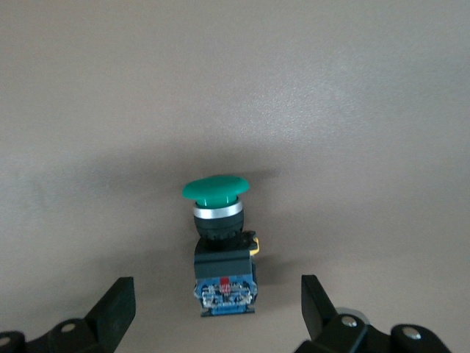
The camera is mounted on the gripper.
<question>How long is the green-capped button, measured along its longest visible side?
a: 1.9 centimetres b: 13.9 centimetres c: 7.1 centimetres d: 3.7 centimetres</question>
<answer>d</answer>
